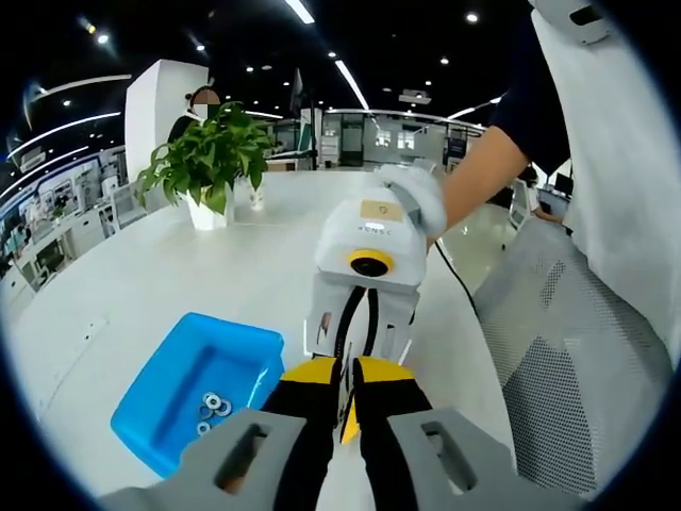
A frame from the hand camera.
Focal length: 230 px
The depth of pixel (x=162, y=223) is 61 cm.
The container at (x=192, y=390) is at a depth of 16 cm.
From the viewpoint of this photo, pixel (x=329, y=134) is 498 cm away.
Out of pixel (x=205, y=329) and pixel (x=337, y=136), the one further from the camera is pixel (x=337, y=136).
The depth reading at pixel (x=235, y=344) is 20 cm.
